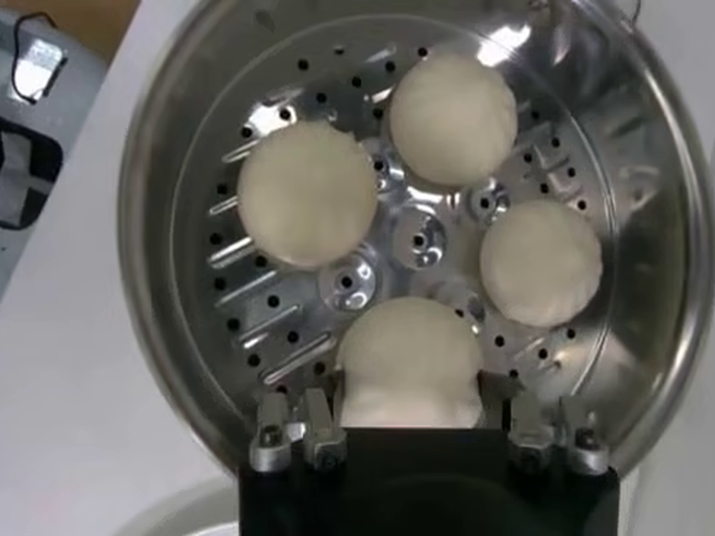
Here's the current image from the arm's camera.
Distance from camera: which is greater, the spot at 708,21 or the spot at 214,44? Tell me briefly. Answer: That's the spot at 708,21.
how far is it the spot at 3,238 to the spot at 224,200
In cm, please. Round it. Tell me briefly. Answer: roughly 78 centimeters
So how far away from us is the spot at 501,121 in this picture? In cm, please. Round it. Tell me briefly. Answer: It's roughly 27 centimeters from the lens.
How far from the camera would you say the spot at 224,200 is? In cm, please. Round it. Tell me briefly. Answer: Its depth is about 27 centimeters.
